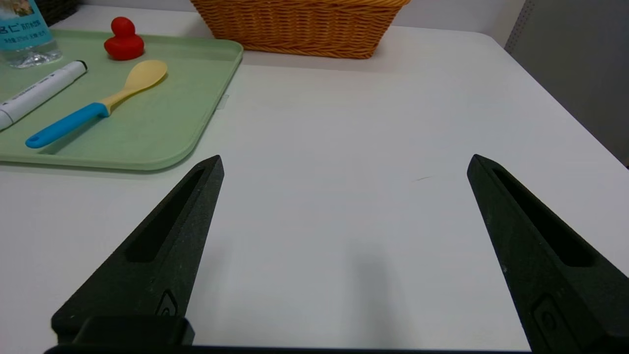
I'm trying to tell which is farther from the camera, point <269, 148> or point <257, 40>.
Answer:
The farther one is point <257, 40>.
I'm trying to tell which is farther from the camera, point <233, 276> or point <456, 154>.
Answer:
The farther one is point <456, 154>.
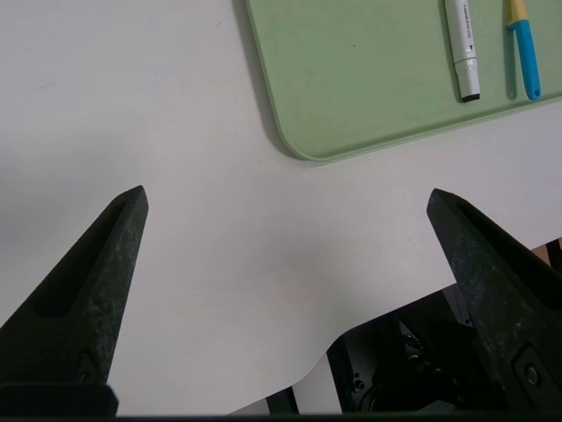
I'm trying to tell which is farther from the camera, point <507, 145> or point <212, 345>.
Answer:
The farther one is point <507, 145>.
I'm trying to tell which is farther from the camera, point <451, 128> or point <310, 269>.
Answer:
The farther one is point <451, 128>.
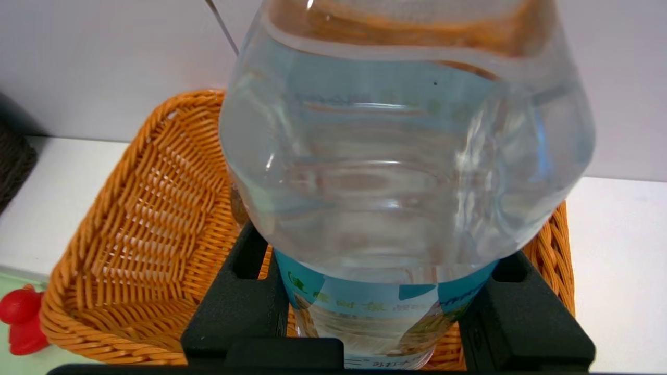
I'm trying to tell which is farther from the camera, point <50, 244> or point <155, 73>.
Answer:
The farther one is point <50, 244>.
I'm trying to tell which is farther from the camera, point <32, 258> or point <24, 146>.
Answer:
The farther one is point <24, 146>.
